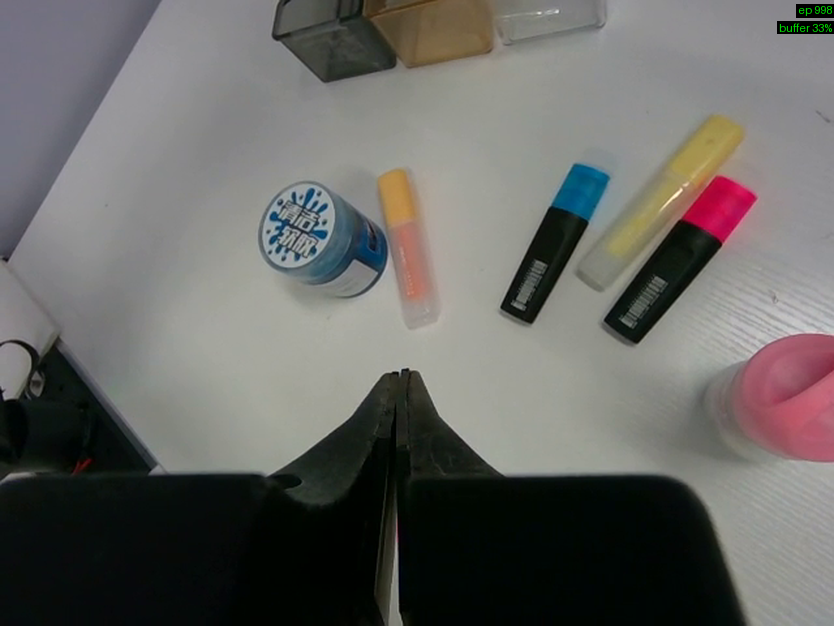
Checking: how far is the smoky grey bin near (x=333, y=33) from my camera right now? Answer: 0.380 m.
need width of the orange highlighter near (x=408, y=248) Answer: 0.025 m.
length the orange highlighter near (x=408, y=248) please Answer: 0.117 m.
